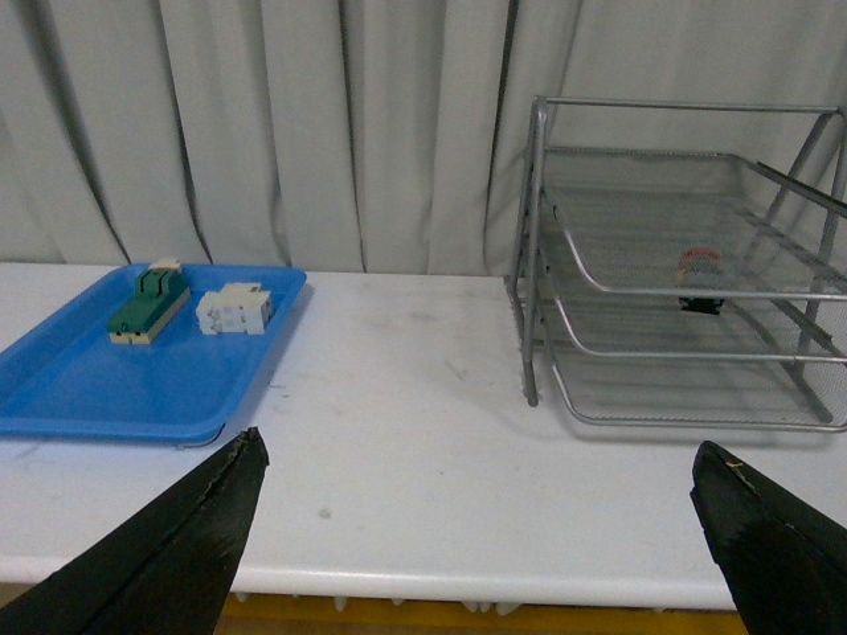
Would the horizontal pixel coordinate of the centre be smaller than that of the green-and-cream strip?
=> no
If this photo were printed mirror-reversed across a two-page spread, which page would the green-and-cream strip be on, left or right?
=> right
